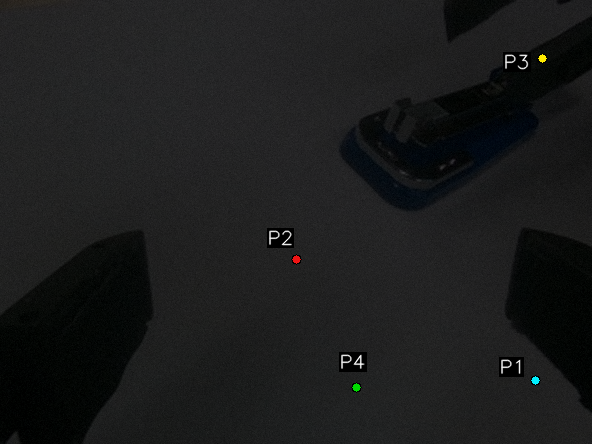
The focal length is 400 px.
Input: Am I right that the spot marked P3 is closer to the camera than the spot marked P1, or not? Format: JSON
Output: {"value": false}
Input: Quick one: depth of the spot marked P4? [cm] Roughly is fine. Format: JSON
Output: {"value_cm": 14}
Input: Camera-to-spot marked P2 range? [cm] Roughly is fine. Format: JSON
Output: {"value_cm": 17}
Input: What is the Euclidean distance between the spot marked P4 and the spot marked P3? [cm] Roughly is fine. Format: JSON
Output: {"value_cm": 17}
